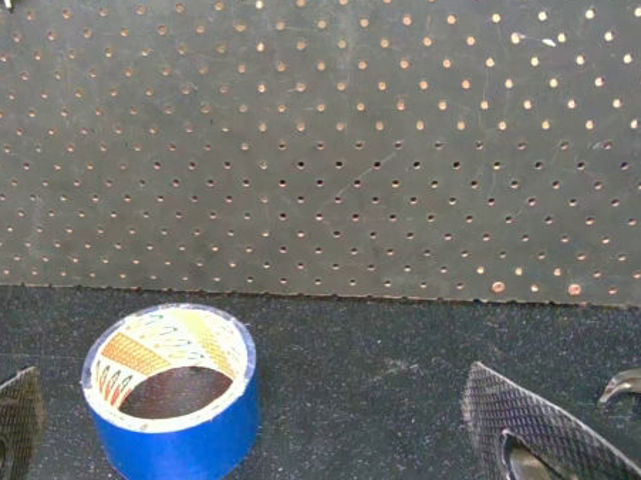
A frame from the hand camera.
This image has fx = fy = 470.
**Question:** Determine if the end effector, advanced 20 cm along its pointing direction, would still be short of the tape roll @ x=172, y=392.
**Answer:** no

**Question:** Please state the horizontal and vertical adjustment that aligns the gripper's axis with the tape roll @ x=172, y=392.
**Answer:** To center the tape roll @ x=172, y=392 on the tool axis, the gripper moves 5.3 cm left and 15.3 cm down.

